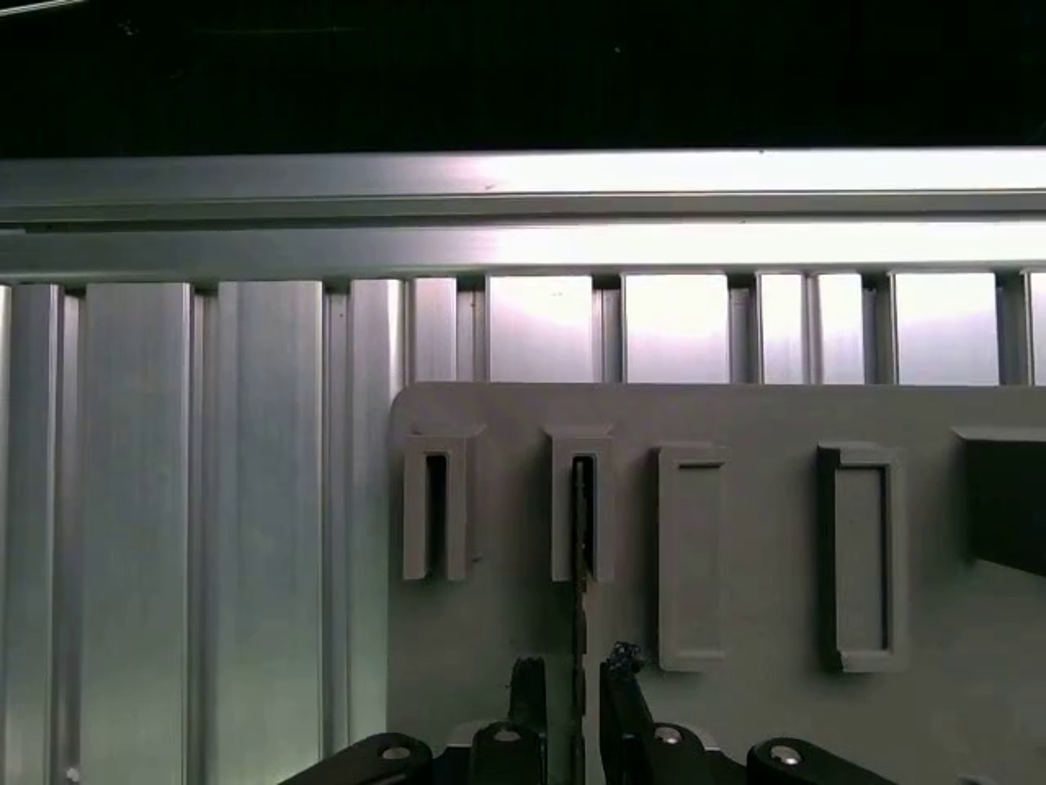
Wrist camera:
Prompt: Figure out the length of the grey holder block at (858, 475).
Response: 2.3 inches.

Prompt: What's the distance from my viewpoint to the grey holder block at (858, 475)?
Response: 6.7 inches.

